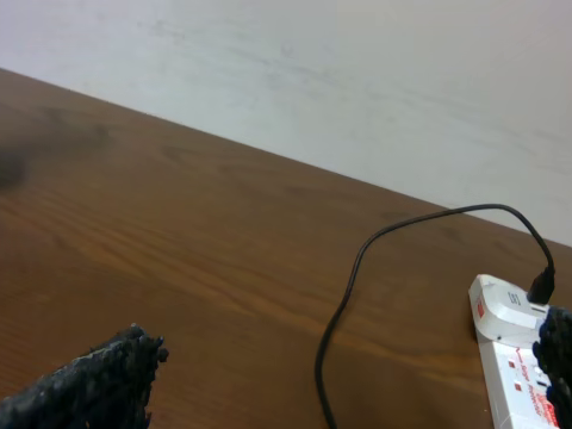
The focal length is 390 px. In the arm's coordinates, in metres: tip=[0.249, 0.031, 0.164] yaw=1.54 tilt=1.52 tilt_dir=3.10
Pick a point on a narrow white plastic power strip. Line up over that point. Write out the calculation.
Narrow white plastic power strip: pixel (508, 317)
Where the gripper would land: below the picture
Offset right in the picture ≈ 0.174 m
Offset up in the picture ≈ 0.175 m
Picture right, in the arm's axes = (cos(yaw), sin(yaw)) = (cos(1.54), sin(1.54)) = (0.031, 1.000)
Picture up, in the arm's axes = (-sin(yaw), cos(yaw)) = (-1.000, 0.031)
Move = offset right · picture right + offset up · picture up = 0.174 · (0.031, 1.000) + 0.175 · (-1.000, 0.031) = (-0.170, 0.179) m
Goal = tip + move = (0.249, 0.031) + (-0.170, 0.179) = (0.079, 0.210) m
Length of the move = √((-0.170)² + 0.179²) = 0.247 m
Lined up already (within 0.02 m)? 0.247 ≥ 0.02, so no
